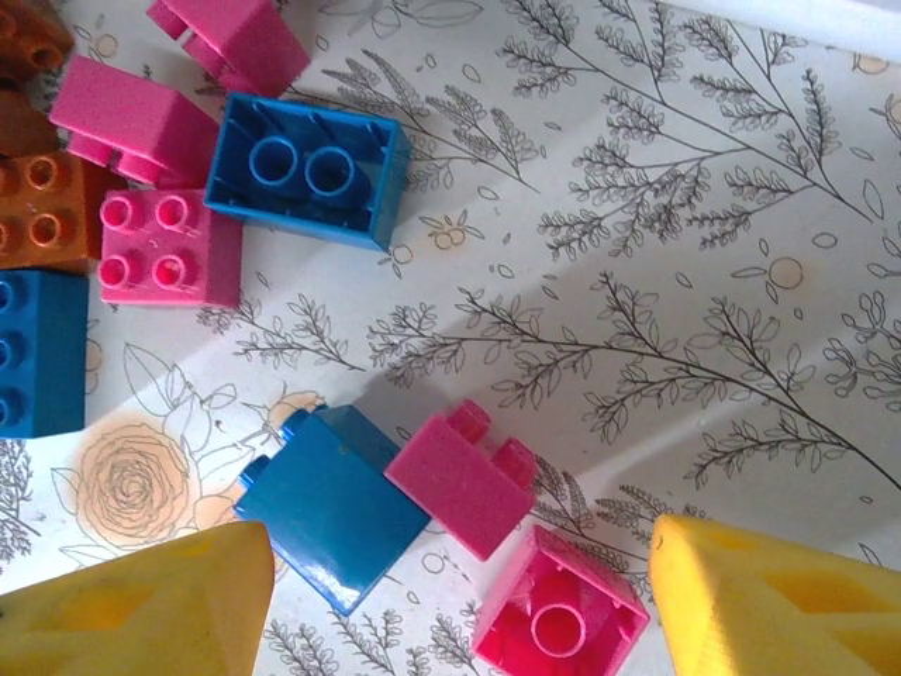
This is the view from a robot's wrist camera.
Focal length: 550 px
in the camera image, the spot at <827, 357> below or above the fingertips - above
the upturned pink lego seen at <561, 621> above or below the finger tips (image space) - below
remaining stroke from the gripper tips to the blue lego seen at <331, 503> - 3.3 centimeters
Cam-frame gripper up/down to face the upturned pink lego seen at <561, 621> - down
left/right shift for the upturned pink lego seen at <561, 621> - 2.5 centimeters to the right
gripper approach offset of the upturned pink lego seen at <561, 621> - 2.4 centimeters
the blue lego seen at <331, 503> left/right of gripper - left
